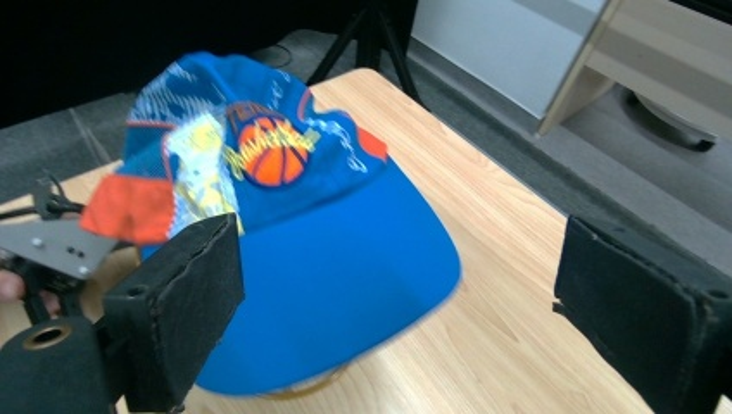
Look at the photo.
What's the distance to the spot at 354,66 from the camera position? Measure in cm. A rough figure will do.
Close to 176 cm.
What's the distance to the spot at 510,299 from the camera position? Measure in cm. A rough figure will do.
Close to 42 cm.
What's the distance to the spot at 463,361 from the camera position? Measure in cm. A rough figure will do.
Close to 37 cm.
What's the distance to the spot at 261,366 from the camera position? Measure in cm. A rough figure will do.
Close to 14 cm.
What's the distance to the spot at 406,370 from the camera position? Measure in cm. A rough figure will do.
Close to 37 cm.
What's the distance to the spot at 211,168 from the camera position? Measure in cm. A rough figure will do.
Close to 18 cm.
